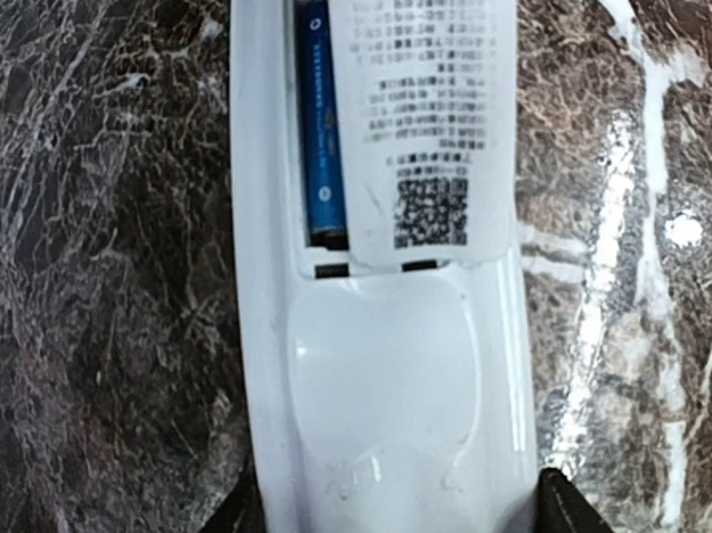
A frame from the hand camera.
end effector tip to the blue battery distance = 66 millimeters
